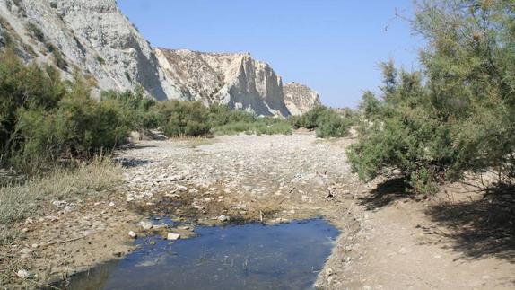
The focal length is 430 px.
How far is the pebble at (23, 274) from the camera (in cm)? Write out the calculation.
Opposite edges: (16, 272), (30, 275)
True size ≈ 17.7 cm
Apparent size = √((30 - 16)² + (275 - 272)²) = 14 px
Depth = focal length · true size / apparent size = 430 · 17.7 / 14 = 543.6 cm
